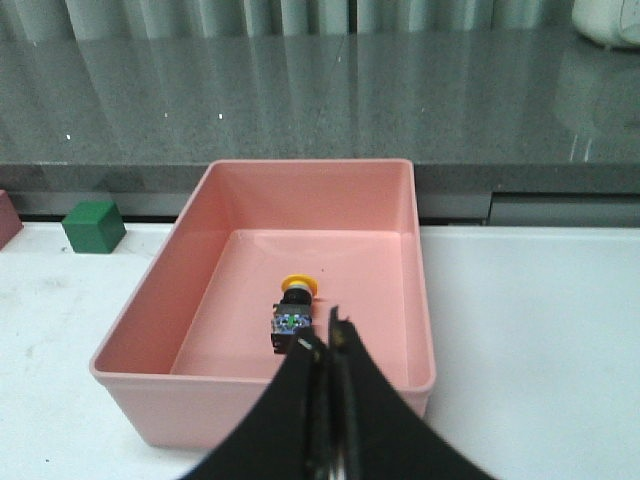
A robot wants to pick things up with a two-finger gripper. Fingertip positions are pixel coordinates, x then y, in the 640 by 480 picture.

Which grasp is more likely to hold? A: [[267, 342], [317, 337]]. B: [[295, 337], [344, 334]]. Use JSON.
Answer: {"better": "A", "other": "finger_hits_object"}

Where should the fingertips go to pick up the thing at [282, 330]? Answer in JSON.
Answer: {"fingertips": [[266, 321], [323, 324]]}

